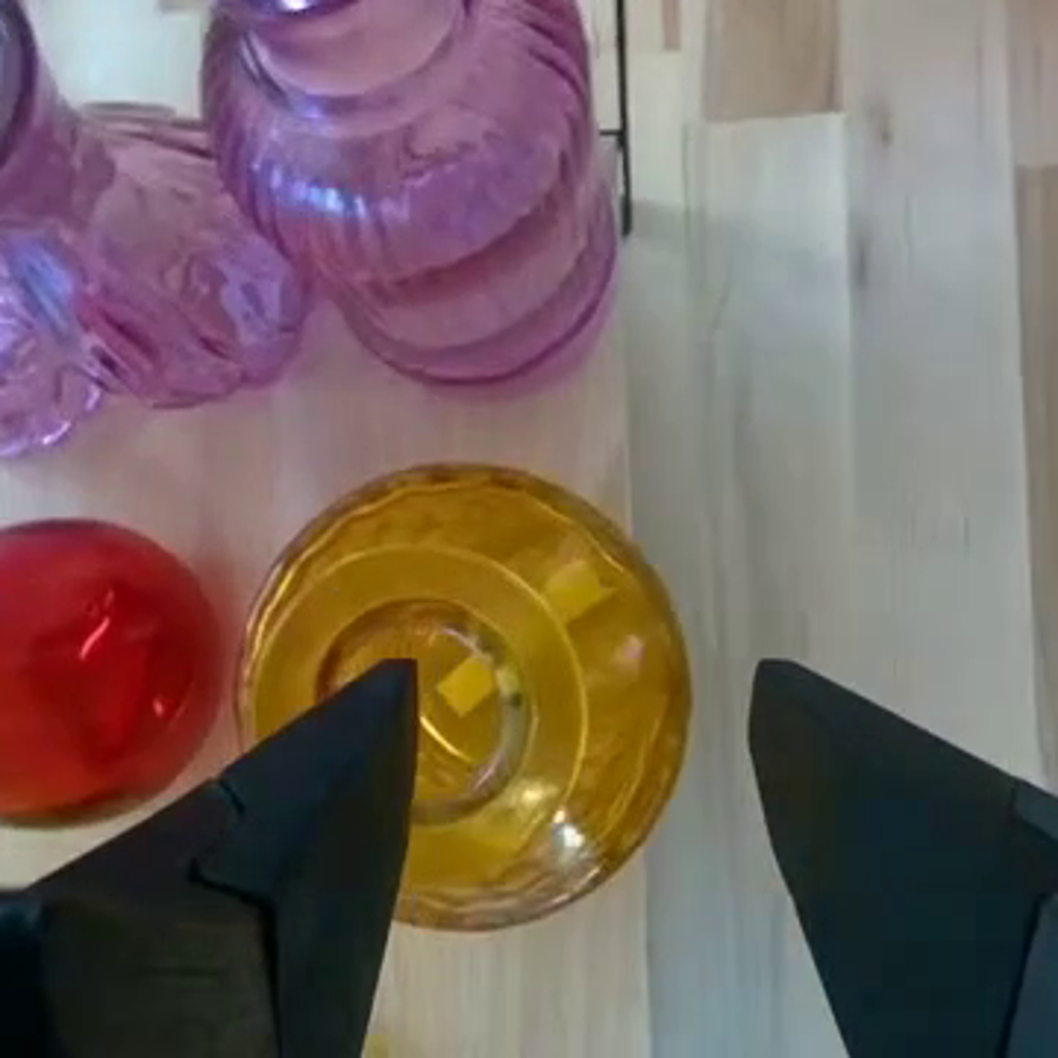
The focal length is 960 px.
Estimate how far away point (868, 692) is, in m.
0.252
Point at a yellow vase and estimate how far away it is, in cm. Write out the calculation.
Position in the image: (462, 571)
Endpoints: (335, 505), (622, 862)
Apparent size = √((622 − 335)² + (862 − 505)²) = 458 px
Real size ≈ 6.6 cm
Distance from the camera = focal length × real size ÷ apparent size = 960 × 6.6 ÷ 458 = 13.8 cm
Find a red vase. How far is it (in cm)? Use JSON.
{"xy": [7, 700], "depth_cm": 17.2}
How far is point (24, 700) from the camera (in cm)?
17.5
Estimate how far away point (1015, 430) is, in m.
0.251
